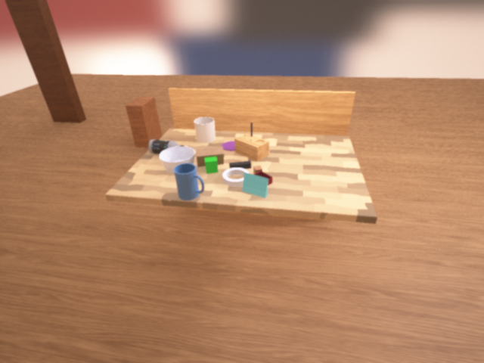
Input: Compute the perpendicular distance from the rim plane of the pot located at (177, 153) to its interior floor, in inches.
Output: 2.4
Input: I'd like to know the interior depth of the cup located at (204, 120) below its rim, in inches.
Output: 3.6
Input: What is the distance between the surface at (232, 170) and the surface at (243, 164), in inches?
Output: 2.4
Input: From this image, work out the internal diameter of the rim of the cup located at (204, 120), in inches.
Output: 3.7
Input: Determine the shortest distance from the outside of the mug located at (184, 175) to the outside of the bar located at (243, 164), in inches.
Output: 7.0
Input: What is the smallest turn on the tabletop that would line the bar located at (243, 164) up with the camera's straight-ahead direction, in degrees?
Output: 81
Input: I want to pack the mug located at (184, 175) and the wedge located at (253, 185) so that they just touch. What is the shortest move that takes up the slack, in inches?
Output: 5.6
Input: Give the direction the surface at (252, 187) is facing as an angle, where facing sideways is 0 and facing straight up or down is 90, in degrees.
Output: 15
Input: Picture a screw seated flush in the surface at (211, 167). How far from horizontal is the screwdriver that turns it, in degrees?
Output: 0
